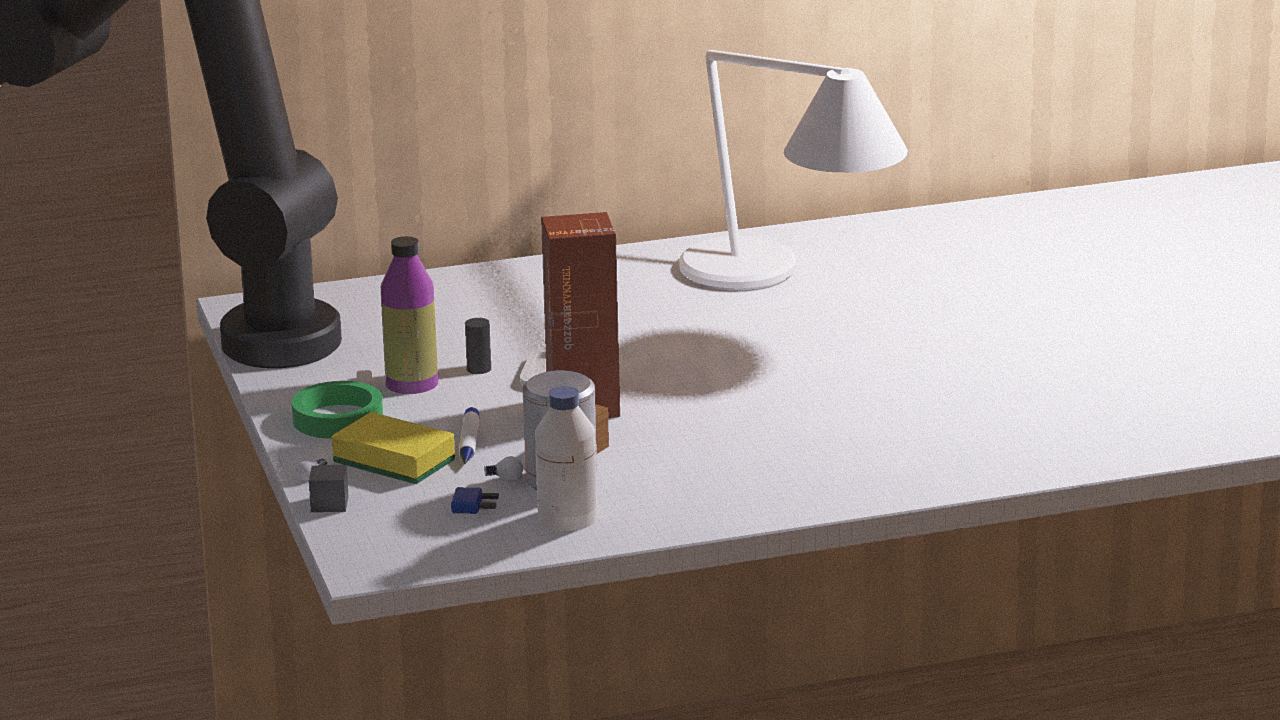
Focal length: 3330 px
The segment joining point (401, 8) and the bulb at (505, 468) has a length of 0.70 m.
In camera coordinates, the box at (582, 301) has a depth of 3.53 m.
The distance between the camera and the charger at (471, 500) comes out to 3.38 m.
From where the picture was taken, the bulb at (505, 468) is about 3.44 m away.
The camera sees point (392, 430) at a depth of 3.50 m.
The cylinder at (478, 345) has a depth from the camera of 3.69 m.
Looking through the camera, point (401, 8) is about 3.88 m away.
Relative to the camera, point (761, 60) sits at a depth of 3.80 m.
